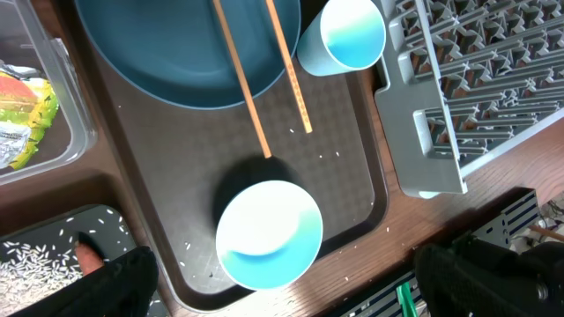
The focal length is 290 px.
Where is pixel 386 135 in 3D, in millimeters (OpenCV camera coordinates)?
(145, -34, 406)

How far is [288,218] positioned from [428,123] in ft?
0.69

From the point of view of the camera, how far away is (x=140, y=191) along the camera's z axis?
298mm

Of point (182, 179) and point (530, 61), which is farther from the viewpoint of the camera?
point (530, 61)

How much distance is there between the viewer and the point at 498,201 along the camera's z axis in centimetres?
51.2

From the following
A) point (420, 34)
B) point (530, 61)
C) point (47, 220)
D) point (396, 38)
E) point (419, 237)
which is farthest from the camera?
point (530, 61)

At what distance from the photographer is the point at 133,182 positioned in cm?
29.4

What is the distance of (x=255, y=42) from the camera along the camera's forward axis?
0.33m

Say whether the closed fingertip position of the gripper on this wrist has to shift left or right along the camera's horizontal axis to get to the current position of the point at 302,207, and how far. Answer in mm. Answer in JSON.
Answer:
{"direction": "right", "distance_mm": 23}

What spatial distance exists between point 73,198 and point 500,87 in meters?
0.55

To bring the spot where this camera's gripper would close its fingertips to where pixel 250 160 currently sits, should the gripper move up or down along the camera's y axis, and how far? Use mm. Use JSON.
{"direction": "up", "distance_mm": 32}

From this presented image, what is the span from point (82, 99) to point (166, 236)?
0.16 metres

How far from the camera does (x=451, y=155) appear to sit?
33.4 cm

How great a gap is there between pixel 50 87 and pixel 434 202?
498 millimetres

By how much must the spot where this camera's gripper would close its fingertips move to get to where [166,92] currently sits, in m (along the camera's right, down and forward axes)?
(-0.114, -0.100, 0.185)

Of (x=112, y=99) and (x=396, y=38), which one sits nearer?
(x=112, y=99)

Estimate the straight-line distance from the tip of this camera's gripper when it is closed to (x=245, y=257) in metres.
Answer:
0.26

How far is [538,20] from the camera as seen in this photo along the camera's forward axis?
48.9cm

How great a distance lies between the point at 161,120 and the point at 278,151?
136mm

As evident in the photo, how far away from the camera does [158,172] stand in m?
0.30

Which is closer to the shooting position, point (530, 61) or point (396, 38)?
point (396, 38)

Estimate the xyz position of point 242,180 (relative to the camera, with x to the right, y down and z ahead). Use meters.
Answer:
(-0.049, 0.025, 0.337)

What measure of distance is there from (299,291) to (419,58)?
327 mm

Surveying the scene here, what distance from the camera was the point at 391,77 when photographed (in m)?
0.36

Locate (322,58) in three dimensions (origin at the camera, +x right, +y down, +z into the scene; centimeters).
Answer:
(3.9, -10.3, 29.3)

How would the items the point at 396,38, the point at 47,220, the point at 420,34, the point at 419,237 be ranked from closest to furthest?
the point at 47,220
the point at 420,34
the point at 396,38
the point at 419,237

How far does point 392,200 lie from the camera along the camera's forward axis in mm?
424
